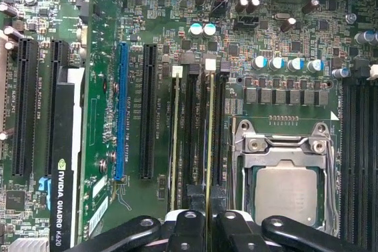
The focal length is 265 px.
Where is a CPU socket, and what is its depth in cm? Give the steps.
Location: (284, 169)
Opposite edges: (231, 174), (334, 178)
Apparent size = √((334 - 231)² + (178 - 174)²) = 103 px
Real size ≈ 7.5 cm
Distance from the camera = focal length · real size / apparent size = 265 · 7.5 / 103 = 19.3 cm
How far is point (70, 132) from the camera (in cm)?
11.2
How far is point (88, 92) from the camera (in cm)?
11.3
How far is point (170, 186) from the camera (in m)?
0.179
